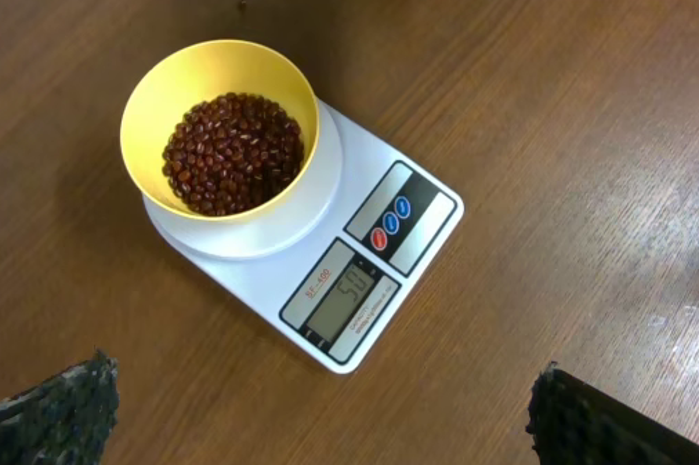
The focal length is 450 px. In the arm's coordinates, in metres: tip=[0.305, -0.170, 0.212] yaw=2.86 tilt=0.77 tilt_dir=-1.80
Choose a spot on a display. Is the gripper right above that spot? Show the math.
Display: at (352, 286)
Spot straight below the gripper: (344, 378)
Error right in the picture: about 0.007 m
Error up in the picture: about 0.060 m
Picture right, in the arm's axes = (cos(yaw), sin(yaw)) = (cos(2.86), sin(2.86)) = (-0.961, 0.278)
Picture up, in the arm's axes = (-sin(yaw), cos(yaw)) = (-0.278, -0.961)
Move = error right * picture right + error up * picture up = 0.007 * (-0.961, 0.278) + 0.060 * (-0.278, -0.961) = (-0.023, -0.056) m
Goal = tip + move = (0.305, -0.170) + (-0.023, -0.056) = (0.282, -0.226) m
Length of the move = sqrt((-0.023)^2 + (-0.056)^2) = 0.061 m
Lined up (within 0.02 m)? 0.061 >= 0.02, so no
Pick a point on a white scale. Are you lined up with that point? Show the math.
White scale: at (322, 264)
Spot straight below the gripper: (344, 378)
Error right in the picture: about -0.014 m
Error up in the picture: about 0.075 m
Picture right, in the arm's axes = (cos(yaw), sin(yaw)) = (cos(2.86), sin(2.86)) = (-0.961, 0.278)
Picture up, in the arm's axes = (-sin(yaw), cos(yaw)) = (-0.278, -0.961)
Move = error right * picture right + error up * picture up = -0.014 * (-0.961, 0.278) + 0.075 * (-0.278, -0.961) = (-0.007, -0.076) m
Goal = tip + move = (0.305, -0.170) + (-0.007, -0.076) = (0.298, -0.246) m
Length of the move = sqrt((-0.007)^2 + (-0.076)^2) = 0.076 m
Lined up (within 0.02 m)? 0.076 >= 0.02, so no
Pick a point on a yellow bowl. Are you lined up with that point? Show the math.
Yellow bowl: at (221, 66)
Spot straight below the gripper: (344, 378)
Error right in the picture: about -0.080 m
Error up in the picture: about 0.198 m
Picture right, in the arm's axes = (cos(yaw), sin(yaw)) = (cos(2.86), sin(2.86)) = (-0.961, 0.278)
Picture up, in the arm's axes = (-sin(yaw), cos(yaw)) = (-0.278, -0.961)
Move = error right * picture right + error up * picture up = -0.080 * (-0.961, 0.278) + 0.198 * (-0.278, -0.961) = (0.022, -0.213) m
Goal = tip + move = (0.305, -0.170) + (0.022, -0.213) = (0.327, -0.383) m
Length of the move = sqrt(0.022^2 + (-0.213)^2) = 0.214 m
Lined up (within 0.02 m)? 0.214 >= 0.02, so no
